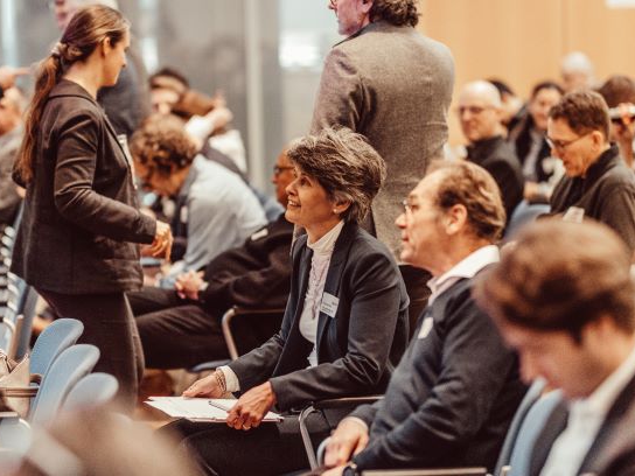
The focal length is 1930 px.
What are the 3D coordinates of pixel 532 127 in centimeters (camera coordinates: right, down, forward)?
(145, -74, 1297)

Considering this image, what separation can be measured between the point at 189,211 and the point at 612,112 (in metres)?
1.93

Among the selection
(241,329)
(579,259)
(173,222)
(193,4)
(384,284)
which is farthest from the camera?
(193,4)

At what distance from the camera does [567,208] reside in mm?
7029

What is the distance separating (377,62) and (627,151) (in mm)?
3328

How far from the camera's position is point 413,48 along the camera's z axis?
5572mm

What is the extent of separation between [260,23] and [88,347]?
11753 millimetres

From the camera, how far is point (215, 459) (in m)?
4.78

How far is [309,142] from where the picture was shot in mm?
4944

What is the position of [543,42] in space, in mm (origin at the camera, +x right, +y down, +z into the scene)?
(1880, -1628, 16085)

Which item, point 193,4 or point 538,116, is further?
point 193,4

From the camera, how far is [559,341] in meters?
2.56

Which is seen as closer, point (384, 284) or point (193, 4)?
point (384, 284)

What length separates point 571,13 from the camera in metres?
16.0

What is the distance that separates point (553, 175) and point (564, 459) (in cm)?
906

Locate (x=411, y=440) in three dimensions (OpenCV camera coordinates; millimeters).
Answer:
(184, 397, 3789)

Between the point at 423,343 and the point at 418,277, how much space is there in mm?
1678

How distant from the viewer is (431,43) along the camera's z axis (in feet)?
18.6

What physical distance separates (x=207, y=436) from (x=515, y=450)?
4.58 ft

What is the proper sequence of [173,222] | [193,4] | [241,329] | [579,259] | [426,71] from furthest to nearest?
[193,4], [173,222], [241,329], [426,71], [579,259]

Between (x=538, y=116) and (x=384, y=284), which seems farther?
(x=538, y=116)

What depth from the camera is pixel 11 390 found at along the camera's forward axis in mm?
4715

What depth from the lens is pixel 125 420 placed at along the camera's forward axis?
2594mm
